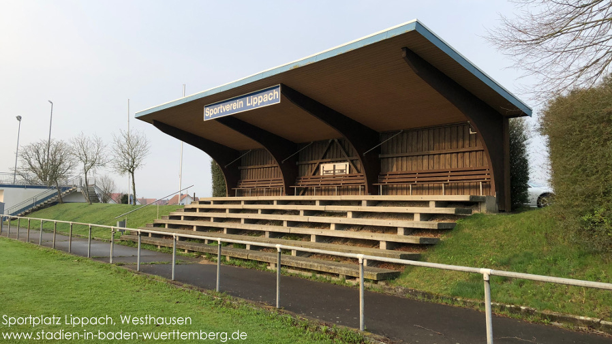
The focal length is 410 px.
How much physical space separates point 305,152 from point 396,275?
35.3ft

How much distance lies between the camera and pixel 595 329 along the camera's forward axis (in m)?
5.35

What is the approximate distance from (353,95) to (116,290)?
831 cm

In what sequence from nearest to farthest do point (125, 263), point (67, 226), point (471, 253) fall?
point (471, 253) < point (125, 263) < point (67, 226)

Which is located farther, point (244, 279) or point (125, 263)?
point (125, 263)

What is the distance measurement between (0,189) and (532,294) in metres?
45.3

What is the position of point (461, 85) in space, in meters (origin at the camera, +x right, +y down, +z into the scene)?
(4.02, -2.25, 10.72)

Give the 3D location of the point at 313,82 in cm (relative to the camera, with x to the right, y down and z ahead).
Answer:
(23, -259, 1191)

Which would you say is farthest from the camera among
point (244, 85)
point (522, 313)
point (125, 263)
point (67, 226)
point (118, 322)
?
point (67, 226)

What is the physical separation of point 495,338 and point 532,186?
12.3 m

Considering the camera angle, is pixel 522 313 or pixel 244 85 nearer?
pixel 522 313

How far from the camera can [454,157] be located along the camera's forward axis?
1303cm

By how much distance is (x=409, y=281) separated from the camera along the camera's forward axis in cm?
774

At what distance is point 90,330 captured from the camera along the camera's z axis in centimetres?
473

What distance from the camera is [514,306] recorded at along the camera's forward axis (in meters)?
6.12

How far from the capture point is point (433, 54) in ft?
30.5

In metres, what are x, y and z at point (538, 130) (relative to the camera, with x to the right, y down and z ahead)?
(5.86, -1.05, 10.40)

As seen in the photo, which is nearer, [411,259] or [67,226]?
[411,259]

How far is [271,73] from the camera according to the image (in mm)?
11844

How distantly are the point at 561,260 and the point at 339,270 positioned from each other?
13.0 feet

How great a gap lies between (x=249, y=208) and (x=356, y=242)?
557cm

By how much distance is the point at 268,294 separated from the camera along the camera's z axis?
23.5ft

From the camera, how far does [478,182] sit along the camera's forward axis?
1236 centimetres
